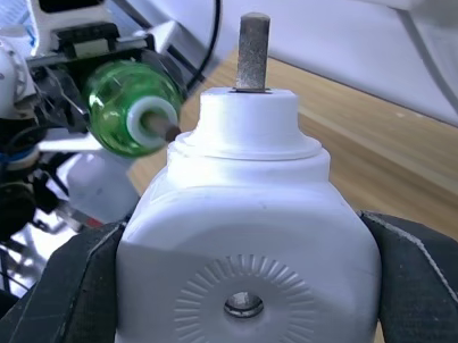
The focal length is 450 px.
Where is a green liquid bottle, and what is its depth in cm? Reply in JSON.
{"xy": [132, 100], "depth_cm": 19.1}
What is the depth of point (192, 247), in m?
0.083
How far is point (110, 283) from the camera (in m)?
0.089
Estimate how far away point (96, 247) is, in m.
0.084
